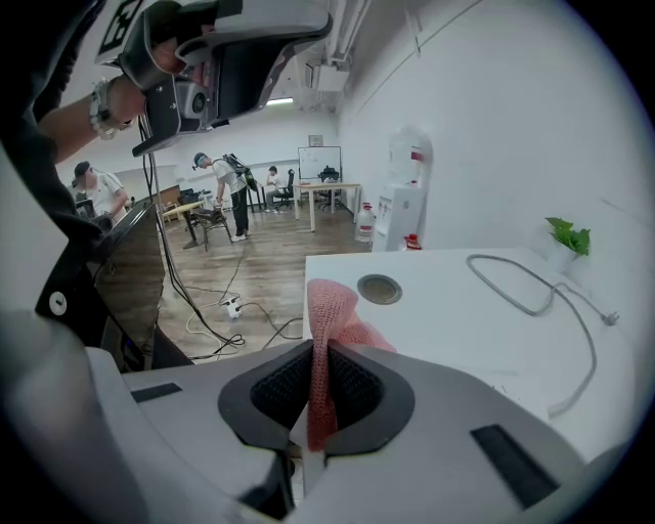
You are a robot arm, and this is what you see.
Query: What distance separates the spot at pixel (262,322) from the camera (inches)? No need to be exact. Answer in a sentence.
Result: The spot at pixel (262,322) lies at roughly 44 inches from the camera.
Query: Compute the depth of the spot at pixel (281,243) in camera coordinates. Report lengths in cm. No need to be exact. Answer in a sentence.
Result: The spot at pixel (281,243) has a depth from the camera of 234 centimeters.
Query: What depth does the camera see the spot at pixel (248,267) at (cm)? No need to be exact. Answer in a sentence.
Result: The z-distance from the camera to the spot at pixel (248,267) is 179 centimeters.
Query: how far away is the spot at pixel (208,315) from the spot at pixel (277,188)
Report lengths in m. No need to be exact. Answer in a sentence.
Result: The spot at pixel (277,188) and the spot at pixel (208,315) are 3.93 meters apart.
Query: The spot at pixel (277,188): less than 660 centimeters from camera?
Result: Yep
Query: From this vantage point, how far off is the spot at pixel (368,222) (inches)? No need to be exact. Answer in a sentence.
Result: The range from the camera to the spot at pixel (368,222) is 82 inches.
